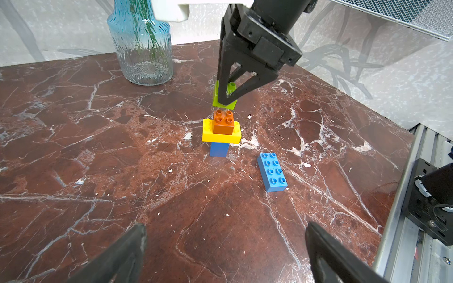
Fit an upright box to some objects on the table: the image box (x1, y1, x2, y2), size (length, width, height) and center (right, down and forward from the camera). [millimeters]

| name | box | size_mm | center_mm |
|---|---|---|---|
| light blue toy brick | [257, 153, 288, 192] | [64, 34, 24] | [78, 51, 284] |
| dark blue toy brick | [210, 142, 230, 157] | [31, 7, 30] | [-13, 16, 289] |

